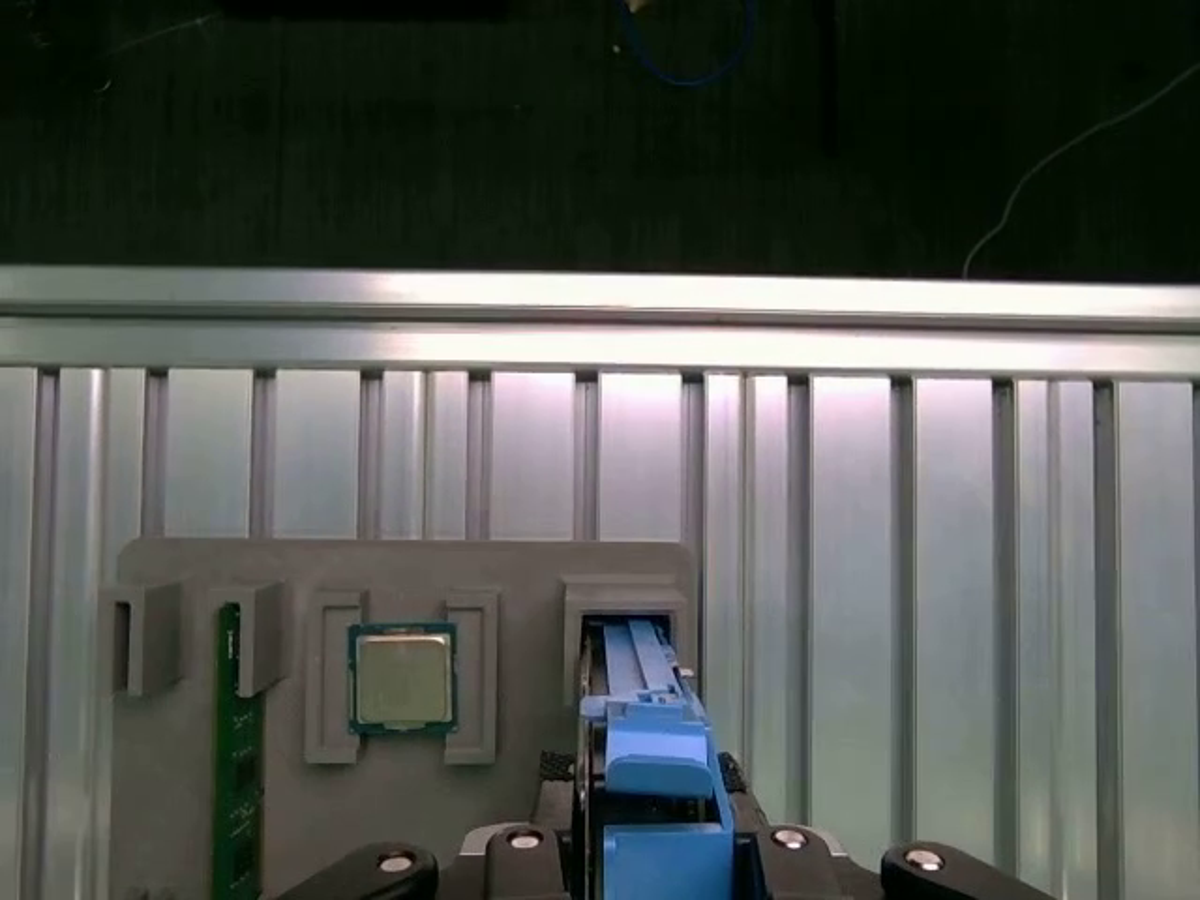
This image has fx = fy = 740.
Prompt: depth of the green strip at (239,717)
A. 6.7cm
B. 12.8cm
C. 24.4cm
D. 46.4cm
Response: C

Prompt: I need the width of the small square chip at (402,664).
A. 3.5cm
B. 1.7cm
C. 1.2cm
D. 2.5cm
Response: A

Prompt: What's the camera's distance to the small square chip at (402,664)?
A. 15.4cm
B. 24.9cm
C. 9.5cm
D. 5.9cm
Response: B

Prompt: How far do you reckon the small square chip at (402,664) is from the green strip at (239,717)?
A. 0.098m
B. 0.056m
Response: B

